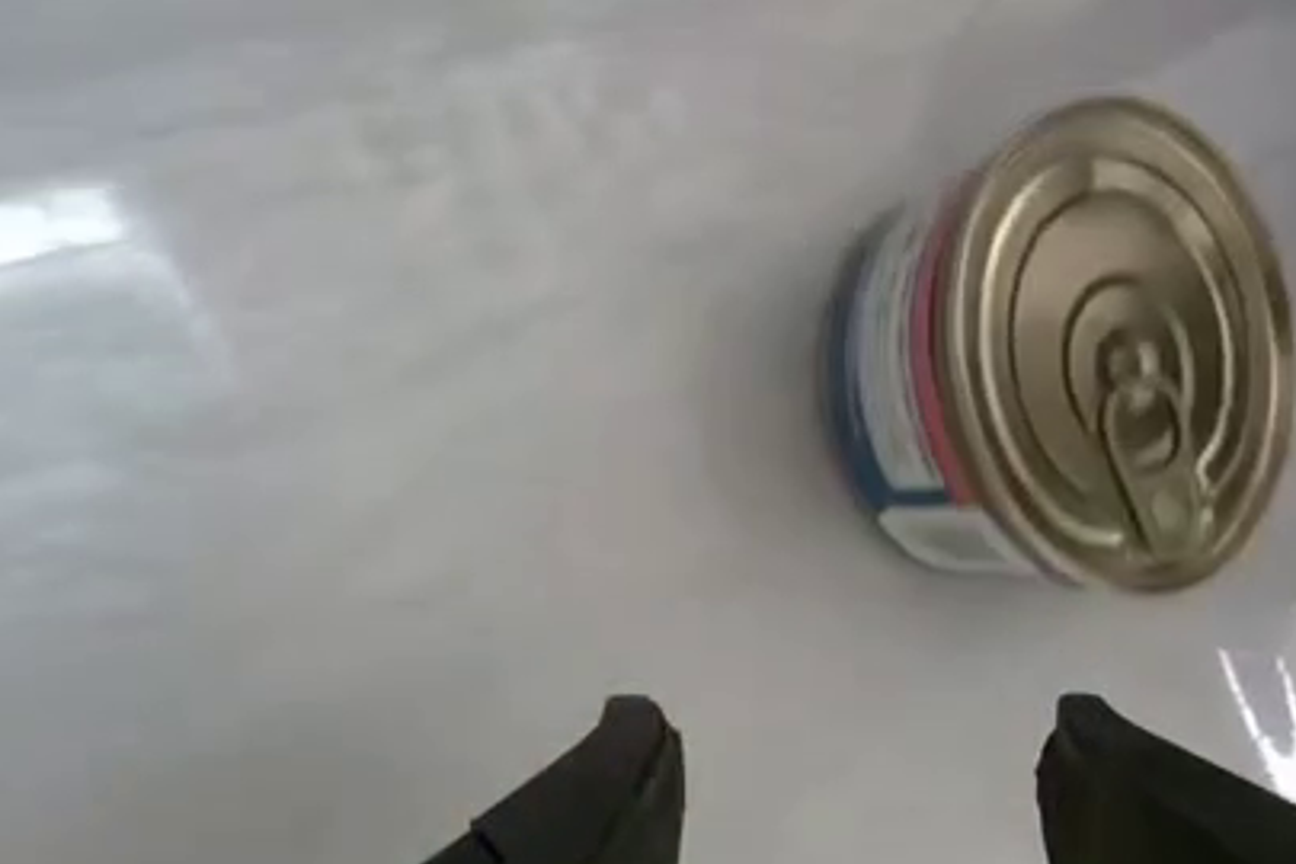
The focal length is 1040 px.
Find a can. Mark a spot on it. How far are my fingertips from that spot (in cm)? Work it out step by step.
Where the fingertips would meet: at (857, 752), depth ≈ 11.0 cm
Can: at (1060, 315), depth ≈ 16.5 cm
Ahead = object depth − fingertip depth = 16.5 − 11.0 = 5.5 cm
Right of the fingertips ≈ 3.8 cm
Down from the fingertips ≈ -6.0 cm
Distance = √(ahead² + right² + down²) = √(5.5² + 3.8² + (-6.0)²) = 9.0 cm
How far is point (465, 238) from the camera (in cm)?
16.2
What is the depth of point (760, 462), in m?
0.189
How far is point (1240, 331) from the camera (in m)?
0.185
